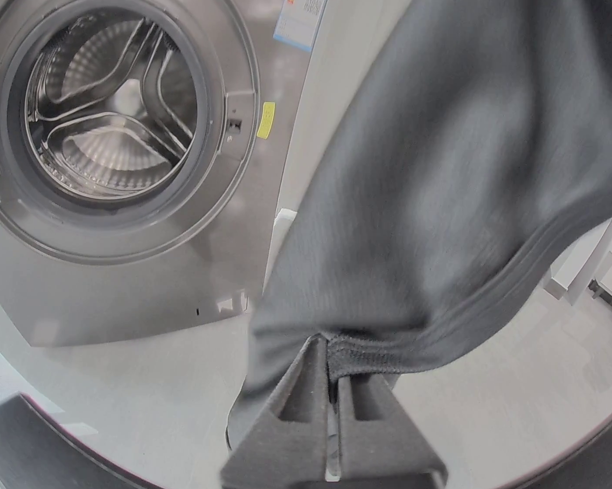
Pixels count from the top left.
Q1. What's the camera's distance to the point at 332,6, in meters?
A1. That's 0.57 m.

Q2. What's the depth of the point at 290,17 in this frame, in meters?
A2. The point at 290,17 sits about 0.22 m away.

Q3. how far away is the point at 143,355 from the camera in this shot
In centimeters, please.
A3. Around 42 cm.

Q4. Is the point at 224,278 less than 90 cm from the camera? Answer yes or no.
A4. Yes.

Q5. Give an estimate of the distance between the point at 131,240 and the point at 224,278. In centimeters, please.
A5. Straight line: 20 cm.

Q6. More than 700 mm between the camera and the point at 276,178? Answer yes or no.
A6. No.

